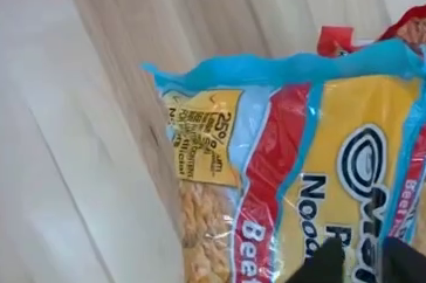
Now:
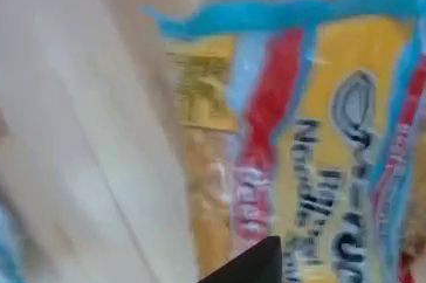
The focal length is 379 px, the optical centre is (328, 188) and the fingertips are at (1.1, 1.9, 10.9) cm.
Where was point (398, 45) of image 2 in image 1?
[406, 104]
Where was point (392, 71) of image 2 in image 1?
[401, 129]
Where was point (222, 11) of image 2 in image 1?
[224, 67]
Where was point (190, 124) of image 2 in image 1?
[188, 178]
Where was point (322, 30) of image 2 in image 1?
[329, 88]
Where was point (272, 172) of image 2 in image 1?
[276, 228]
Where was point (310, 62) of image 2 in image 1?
[317, 118]
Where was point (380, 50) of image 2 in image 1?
[389, 108]
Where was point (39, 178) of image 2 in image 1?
[13, 232]
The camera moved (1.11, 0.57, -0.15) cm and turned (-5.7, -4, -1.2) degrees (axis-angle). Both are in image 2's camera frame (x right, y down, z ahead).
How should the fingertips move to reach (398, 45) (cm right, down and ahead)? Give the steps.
Same point in image 1: (406, 104)
Lens distortion: small
Corrected for the turn = (406, 104) rotated by (5.7, 4, 1.2) degrees = (439, 64)
Disparity in x = 439 - 398 = 41 px
Pixels from centre = 439 - 328 = 111 px
Depth = (focal length × move right - pixels from centre × move ahead) / disparity = (379 × 1.11 - 111 × (-0.15)) / 41 = (420.69 - (-16.65)) / 41 = 437.34 / 41 = 10.7 cm
Right of the camera = (x - centre x) × depth / focal length = (398 - 328) × 10.7 / 379 = 2.0 cm
Down from the camera = (y - centre y) × depth / focal length = (45 - 188) × 10.7 / 379 = -4.0 cm
From the fingertips = (right, down, depth) - fingertips = (2.0, -4.0, 10.7) - (1.1, 1.9, 10.9) = (0.9, -5.9, -0.2) cm
Between the fingers? no
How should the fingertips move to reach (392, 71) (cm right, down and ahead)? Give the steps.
Same point in image 1: (401, 129)
Lens distortion: small
Corrected for the turn = (401, 129) rotated by (5.7, 4, 1.2) degrees = (432, 90)
Disparity in x = 432 - 392 = 40 px
Pixels from centre = 432 - 328 = 104 px
Depth = (focal length × move right - pixels from centre × move ahead) / disparity = (379 × 1.11 - 104 × (-0.15)) / 40 = (420.69 - (-15.6)) / 40 = 436.29 / 40 = 10.9 cm
Right of the camera = (x - centre x) × depth / focal length = (392 - 328) × 10.9 / 379 = 1.8 cm
Down from the camera = (y - centre y) × depth / focal length = (71 - 188) × 10.9 / 379 = -3.4 cm
From the fingertips = (right, down, depth) - fingertips = (1.8, -3.4, 10.9) - (1.1, 1.9, 10.9) = (0.7, -5.3, 0.0) cm
Between the fingers? no
